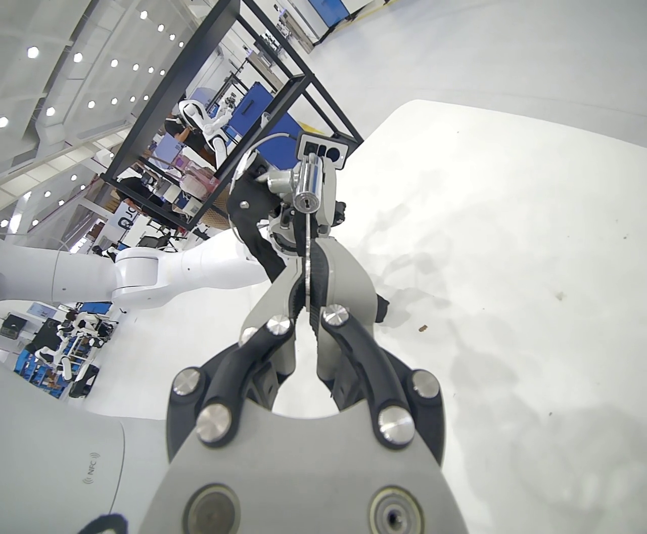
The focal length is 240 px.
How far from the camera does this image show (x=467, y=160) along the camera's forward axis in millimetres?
356

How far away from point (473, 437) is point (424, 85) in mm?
2164

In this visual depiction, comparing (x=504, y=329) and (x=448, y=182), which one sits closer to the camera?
(x=504, y=329)

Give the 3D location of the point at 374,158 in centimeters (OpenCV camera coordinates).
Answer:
(13.6, -22.2, 53.6)

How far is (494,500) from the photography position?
0.17m

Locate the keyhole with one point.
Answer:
[306,204]

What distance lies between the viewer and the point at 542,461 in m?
0.16

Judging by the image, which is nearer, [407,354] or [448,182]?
[407,354]

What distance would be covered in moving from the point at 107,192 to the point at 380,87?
5.76 m

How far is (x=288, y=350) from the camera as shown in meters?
0.08

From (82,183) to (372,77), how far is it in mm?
5980

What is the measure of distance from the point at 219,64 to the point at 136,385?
5.44m

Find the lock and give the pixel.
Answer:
(308, 182)

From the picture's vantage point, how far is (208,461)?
0.05m

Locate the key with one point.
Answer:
(306, 238)

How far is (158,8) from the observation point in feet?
13.18

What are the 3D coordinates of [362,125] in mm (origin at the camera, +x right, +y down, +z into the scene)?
(409, -1130, 2023)

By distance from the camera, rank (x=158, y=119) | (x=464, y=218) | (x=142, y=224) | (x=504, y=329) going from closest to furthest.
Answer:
(x=504, y=329) < (x=464, y=218) < (x=158, y=119) < (x=142, y=224)

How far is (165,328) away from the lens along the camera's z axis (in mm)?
3054

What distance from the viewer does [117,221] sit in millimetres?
4514
